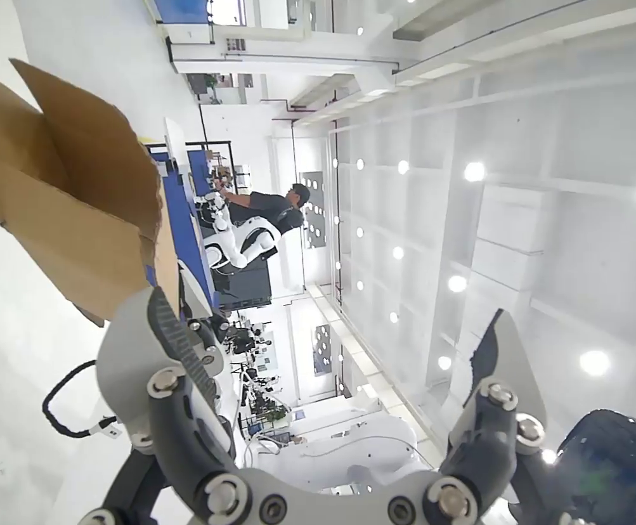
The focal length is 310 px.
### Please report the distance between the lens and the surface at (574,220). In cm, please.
416.9 centimetres.

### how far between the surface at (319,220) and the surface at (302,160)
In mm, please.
1626 millimetres.

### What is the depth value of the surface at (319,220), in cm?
847.8 centimetres.

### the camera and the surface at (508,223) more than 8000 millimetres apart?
No.

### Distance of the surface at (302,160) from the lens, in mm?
8469 millimetres.

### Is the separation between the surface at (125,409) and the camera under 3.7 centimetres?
No.

